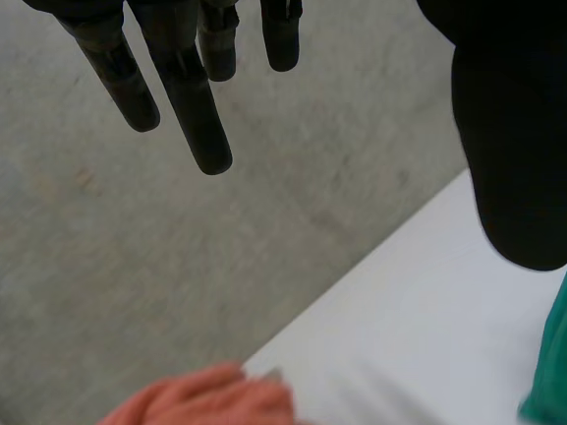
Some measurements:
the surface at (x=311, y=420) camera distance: 0.389 meters
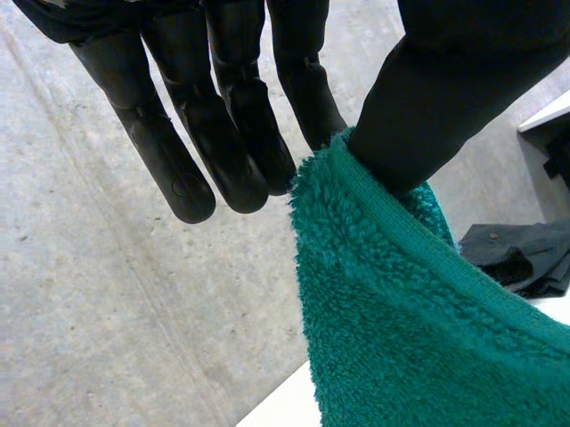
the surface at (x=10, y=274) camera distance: 0.559 meters
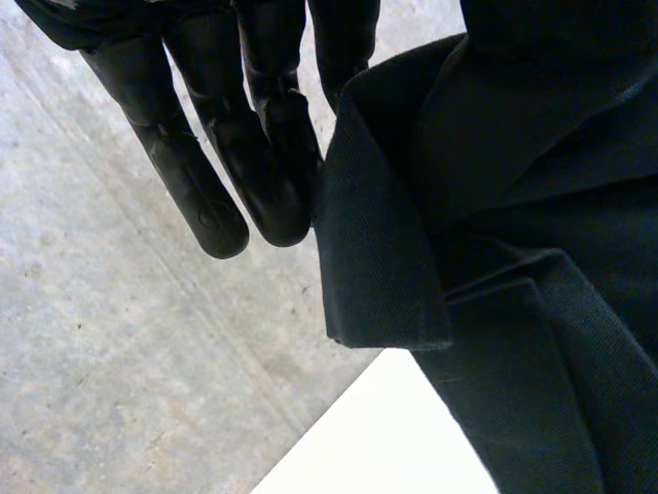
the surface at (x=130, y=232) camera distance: 0.545 meters
